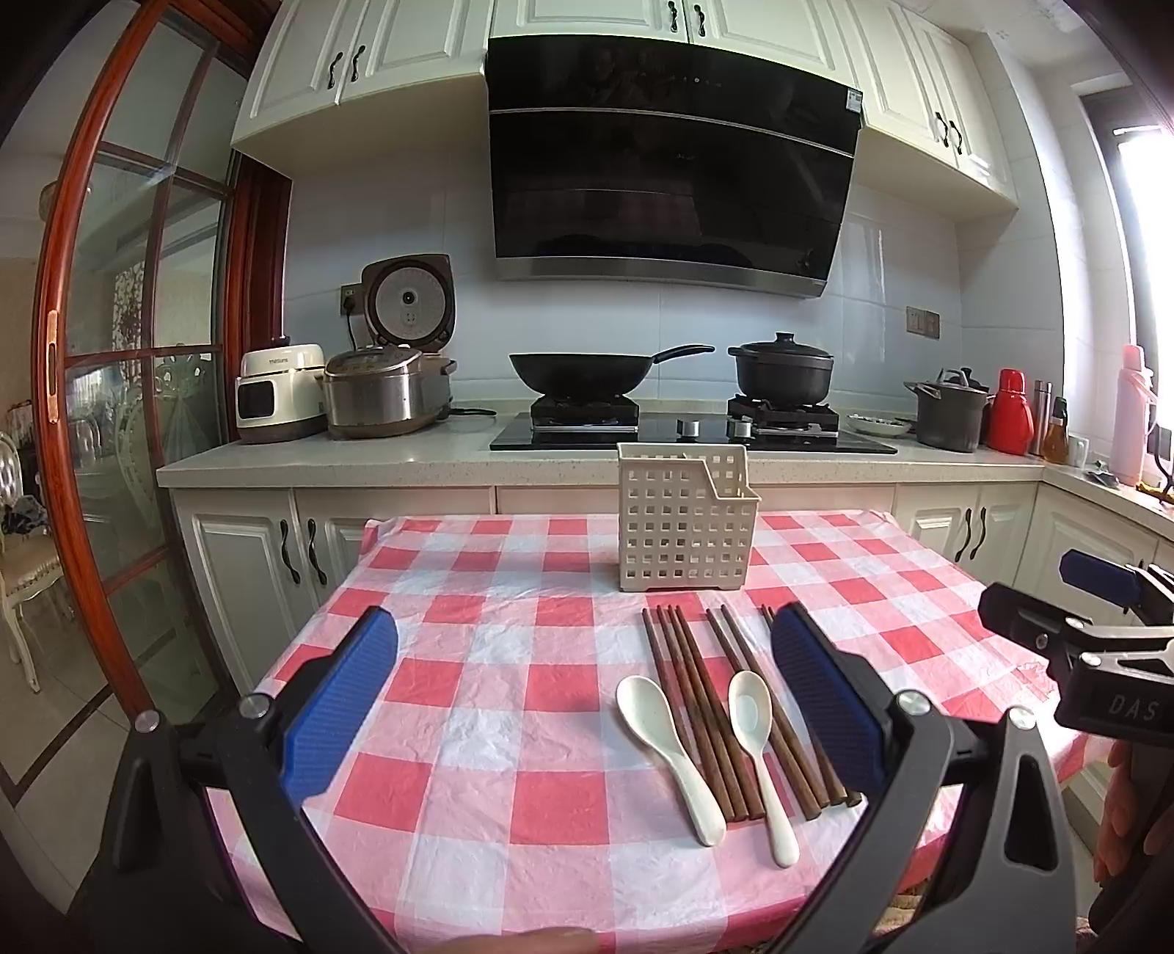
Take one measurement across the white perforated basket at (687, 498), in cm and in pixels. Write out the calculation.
Real size ≈ 14.2 cm
Opposite edges: (619, 517), (755, 517)
Apparent size = 755 − 619 = 136 px
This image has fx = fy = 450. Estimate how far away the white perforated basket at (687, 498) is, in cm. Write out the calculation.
Distance from the camera = focal length × real size / apparent size = 450 × 14.2 / 136 = 47.0 cm
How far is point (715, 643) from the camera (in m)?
0.381
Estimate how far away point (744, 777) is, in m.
0.228
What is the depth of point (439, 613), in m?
0.428
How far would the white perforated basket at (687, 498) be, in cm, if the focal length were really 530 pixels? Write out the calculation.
Distance from the camera = focal length × real size / apparent size = 530 × 14.2 / 136 = 55.3 cm
